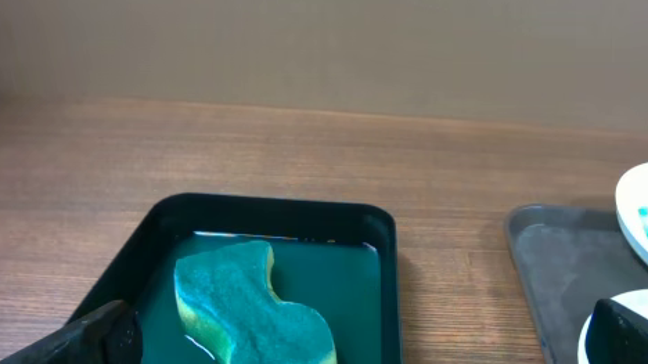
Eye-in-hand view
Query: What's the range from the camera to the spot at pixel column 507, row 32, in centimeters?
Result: around 52.9 centimeters
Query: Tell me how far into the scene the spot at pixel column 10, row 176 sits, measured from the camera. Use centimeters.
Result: around 46.0 centimeters
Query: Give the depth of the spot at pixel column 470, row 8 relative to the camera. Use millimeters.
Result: around 518 millimeters
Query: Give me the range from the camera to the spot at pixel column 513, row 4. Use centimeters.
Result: around 51.1 centimeters
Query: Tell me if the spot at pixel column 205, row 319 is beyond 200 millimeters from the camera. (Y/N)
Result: Y
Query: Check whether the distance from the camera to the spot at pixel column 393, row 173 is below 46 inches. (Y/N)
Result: Y
